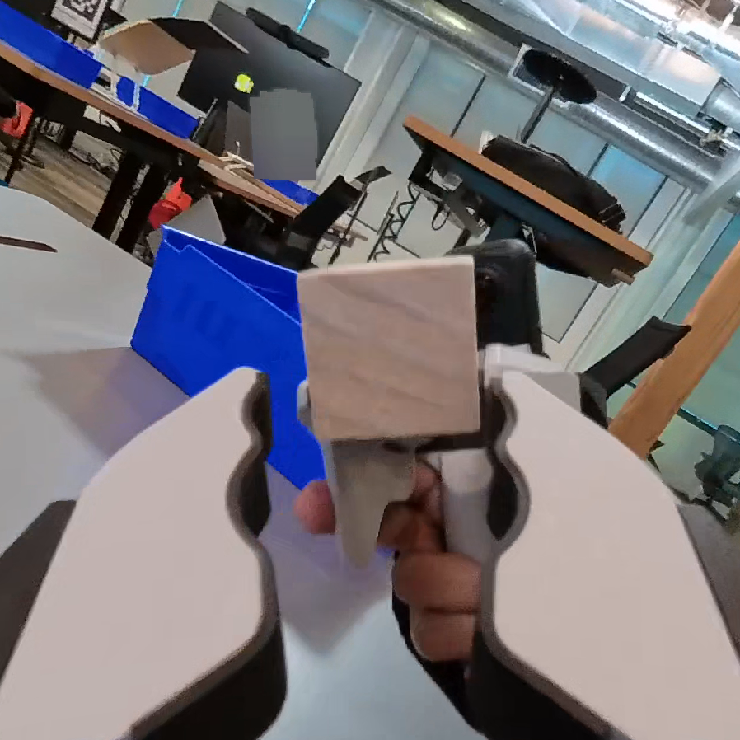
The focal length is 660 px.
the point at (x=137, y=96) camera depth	2.841 m.
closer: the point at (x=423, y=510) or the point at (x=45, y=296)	The point at (x=423, y=510).
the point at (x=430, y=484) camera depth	0.259 m.
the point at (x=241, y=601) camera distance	0.075 m.
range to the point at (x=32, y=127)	3.824 m.
